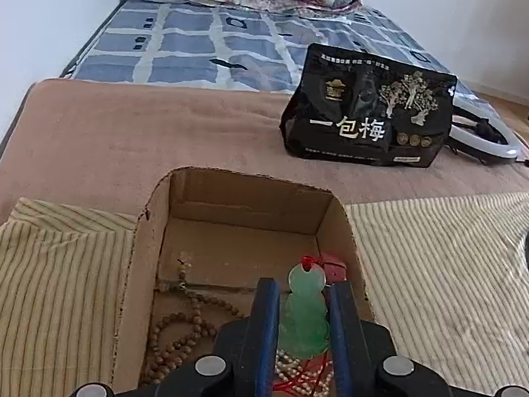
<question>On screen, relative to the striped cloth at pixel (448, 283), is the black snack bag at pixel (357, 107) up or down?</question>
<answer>up</answer>
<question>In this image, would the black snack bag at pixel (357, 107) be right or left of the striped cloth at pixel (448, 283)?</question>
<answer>left</answer>
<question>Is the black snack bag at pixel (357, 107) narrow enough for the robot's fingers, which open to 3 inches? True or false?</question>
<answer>False</answer>
